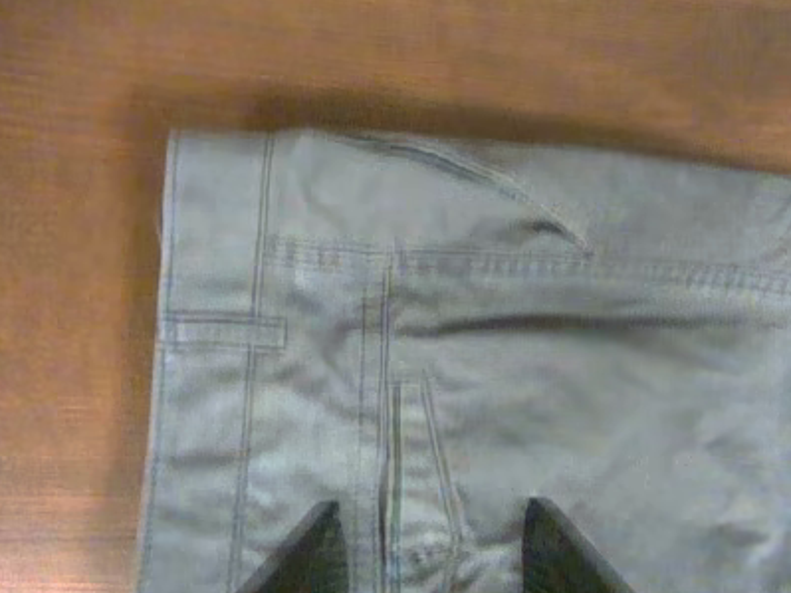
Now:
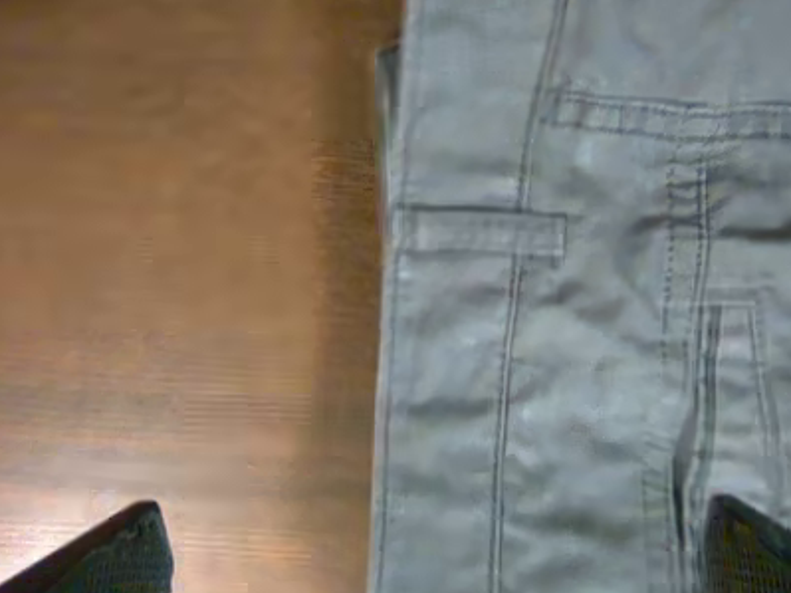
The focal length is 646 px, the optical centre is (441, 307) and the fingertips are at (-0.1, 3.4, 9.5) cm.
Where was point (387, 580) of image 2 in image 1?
[145, 592]
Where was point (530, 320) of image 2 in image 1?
[262, 392]
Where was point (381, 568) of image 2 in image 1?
[140, 584]
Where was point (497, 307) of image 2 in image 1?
[237, 382]
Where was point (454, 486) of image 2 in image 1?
[203, 521]
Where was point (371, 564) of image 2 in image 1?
[133, 583]
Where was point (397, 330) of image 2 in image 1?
[164, 400]
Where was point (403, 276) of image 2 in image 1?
[168, 360]
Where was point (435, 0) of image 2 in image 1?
[182, 180]
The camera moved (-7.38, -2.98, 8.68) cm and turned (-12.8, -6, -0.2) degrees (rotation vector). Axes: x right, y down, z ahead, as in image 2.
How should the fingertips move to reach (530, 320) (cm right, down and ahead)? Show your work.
Same point in image 1: (262, 392)
Lens distortion: small
Corrected for the turn = (262, 392) rotated by (12.8, 6, 0.2) degrees = (334, 246)
Shift in x = 334 - 530 = -196 px
Pixels from centre = 334 - 441 = -107 px
Depth = (focal length · move right - pixels from centre · move ahead) / shift = (646 · (-7.38) - (-107) · 8.68) / (-196) = (-4767.48 - (-928.76)) / (-196) = -3838.72 / (-196) = 19.6 cm
Right of the camera = (x - centre x) · depth / focal length = (530 - 441) · 19.6 / 646 = 2.7 cm
Down from the camera = (y - centre y) · depth / focal length = (320 - 307) · 19.6 / 646 = 0.4 cm
From the fingertips = (right, down, depth) - fingertips = (2.7, 0.4, 19.6) - (-0.1, 3.4, 9.5) = (2.8, -3.0, 10.1) cm
Between the fingers? no
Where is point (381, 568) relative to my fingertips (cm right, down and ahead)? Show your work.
Same point in image 1: (140, 584)
Lens distortion: small
Corrected for the turn = (140, 584) rotated by (12.8, 6, 0.2) degrees = (234, 417)
Shift in y = 417 - 568 = -151 px
Pixels from centre = 417 - 307 = 110 px
Depth = (focal length · move down - pixels from centre · move ahead) / shift = (646 · (-2.98) - 110 · 8.68) / (-151) = (-1925.08 - 954.8) / (-151) = -2879.88 / (-151) = 19.1 cm
Right of the camera = (x - centre x) · depth / focal length = (381 - 441) · 19.1 / 646 = -1.8 cm
Down from the camera = (y - centre y) · depth / focal length = (568 - 307) · 19.1 / 646 = 7.7 cm
From the fingertips = (right, down, depth) - fingertips = (-1.8, 7.7, 19.1) - (-0.1, 3.4, 9.5) = (-1.7, 4.3, 9.6) cm
Between the fingers? no
